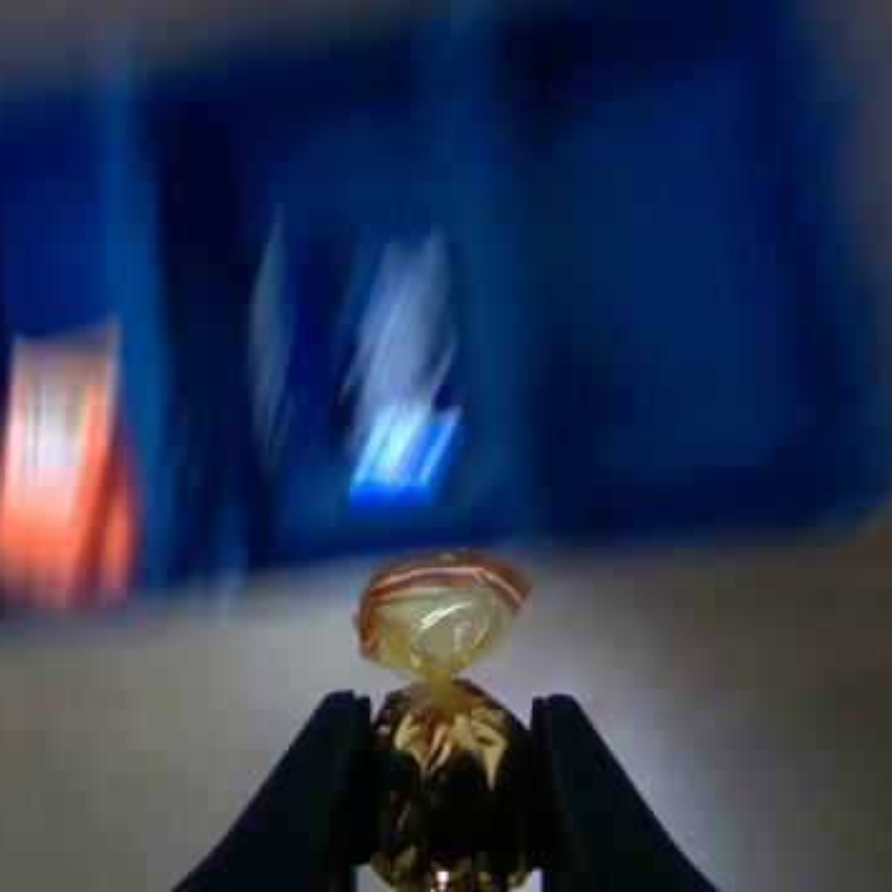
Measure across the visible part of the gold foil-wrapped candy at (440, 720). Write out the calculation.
True size ≈ 1.4 cm
Endpoints: (376, 720), (515, 720)
Size in the image = 515 - 376 = 139 px
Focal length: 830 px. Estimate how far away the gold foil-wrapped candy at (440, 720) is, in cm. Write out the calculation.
Depth = focal length * true size / size in the image = 830 * 1.4 / 139 = 8.4 cm
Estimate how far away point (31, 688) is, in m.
0.299
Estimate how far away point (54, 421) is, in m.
0.251
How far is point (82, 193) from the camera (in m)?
0.285
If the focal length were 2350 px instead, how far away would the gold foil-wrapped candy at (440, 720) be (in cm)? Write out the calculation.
Depth = focal length * true size / size in the image = 2350 * 1.4 / 139 = 23.7 cm
